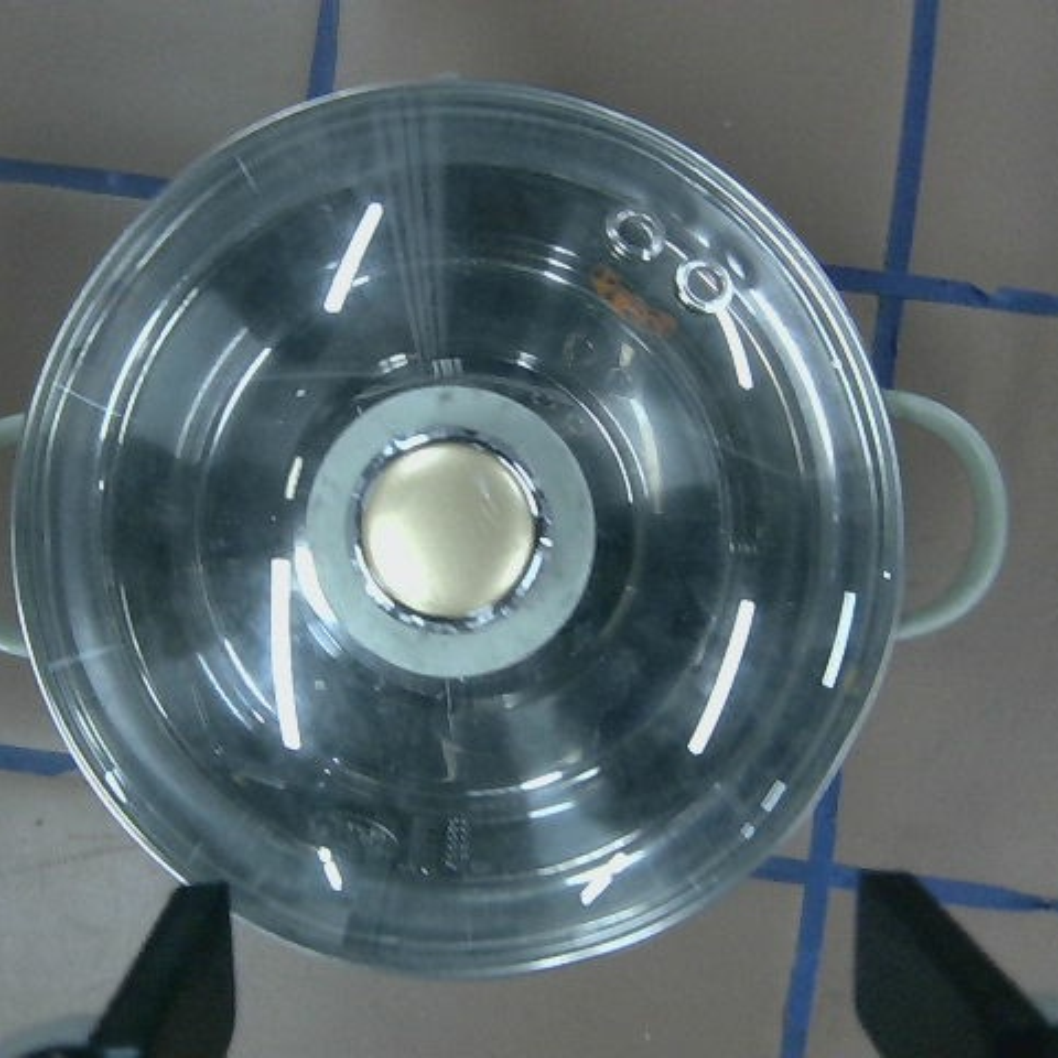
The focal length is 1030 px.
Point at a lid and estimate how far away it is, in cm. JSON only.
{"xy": [459, 534], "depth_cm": 22.3}
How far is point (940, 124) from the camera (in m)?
0.413
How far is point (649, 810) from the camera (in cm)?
29.7
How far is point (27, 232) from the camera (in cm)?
42.0
